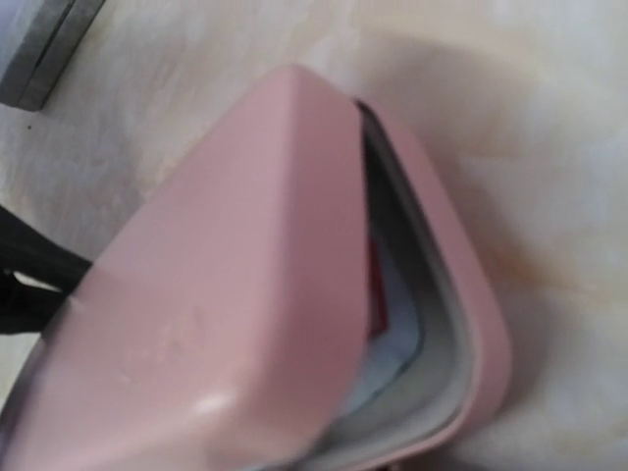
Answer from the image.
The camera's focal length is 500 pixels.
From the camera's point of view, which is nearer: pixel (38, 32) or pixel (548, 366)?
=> pixel (548, 366)
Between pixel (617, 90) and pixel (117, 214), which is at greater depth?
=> pixel (117, 214)
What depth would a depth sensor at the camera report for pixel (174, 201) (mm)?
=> 95
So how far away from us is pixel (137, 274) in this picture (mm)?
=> 91
